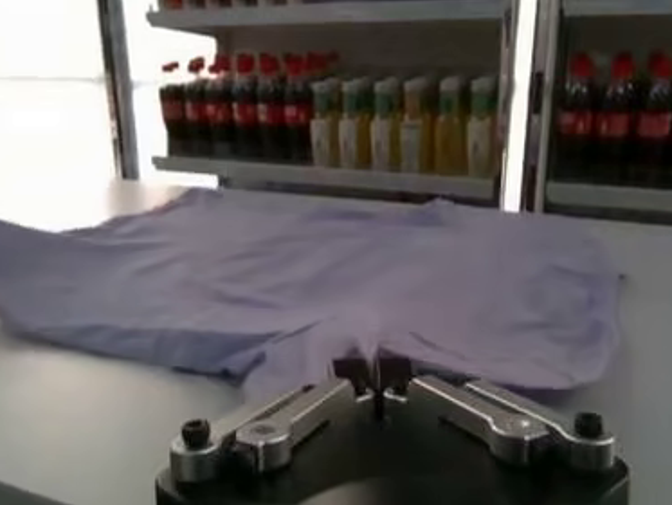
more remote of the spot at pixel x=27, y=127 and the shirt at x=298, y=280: The spot at pixel x=27, y=127
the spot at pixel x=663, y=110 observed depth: 108.0 cm
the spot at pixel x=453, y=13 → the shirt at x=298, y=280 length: 86.8 cm
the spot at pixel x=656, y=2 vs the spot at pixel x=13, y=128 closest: The spot at pixel x=656, y=2
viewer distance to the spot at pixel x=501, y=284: 51.2 cm
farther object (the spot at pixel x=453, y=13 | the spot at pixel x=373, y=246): The spot at pixel x=453, y=13
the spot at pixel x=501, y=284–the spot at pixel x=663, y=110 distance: 79.1 cm
